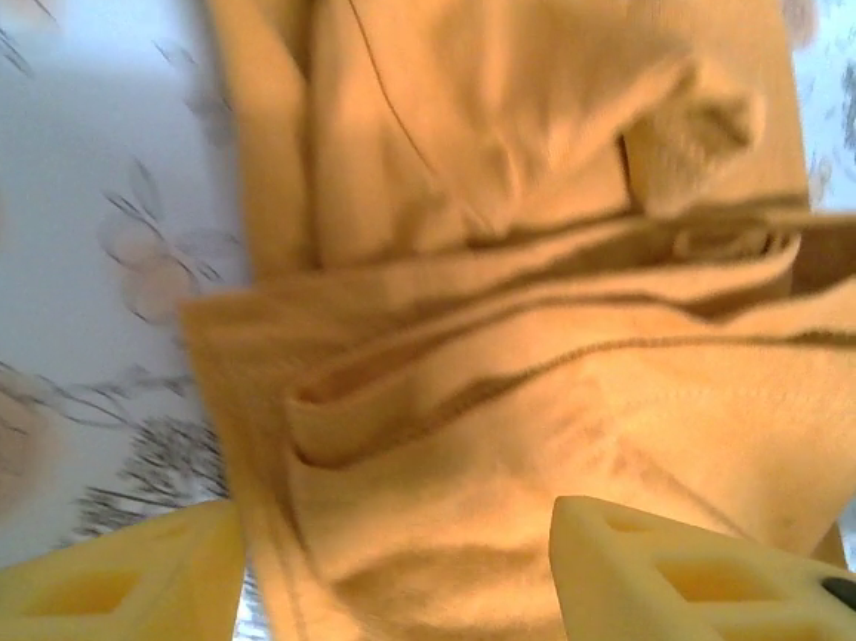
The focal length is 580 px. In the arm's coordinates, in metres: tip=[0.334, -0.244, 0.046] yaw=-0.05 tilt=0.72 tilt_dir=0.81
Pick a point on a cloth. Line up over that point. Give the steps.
Cloth: pixel (551, 276)
Spot straight below the gripper: (363, 506)
Gap right in the image ~ 0.044 m
Gap up in the image ~ 0.043 m
Image right, in the arm's axes = (cos(yaw), sin(yaw)) = (cos(-0.05), sin(-0.05)) = (0.999, -0.050)
Image up, in the arm's axes = (-sin(yaw), cos(yaw)) = (0.050, 0.999)
Move = gap right * image right + gap up * image up = 0.044 * (0.999, -0.050) + 0.043 * (0.050, 0.999) = (0.046, 0.041) m
New position = tip + move = (0.334, -0.244) + (0.046, 0.041) = (0.380, -0.203) m
Distance to move = sqrt(0.046**2 + 0.041**2) = 0.062 m
Lined up already (within 0.02 m)? 0.062 >= 0.02, so no
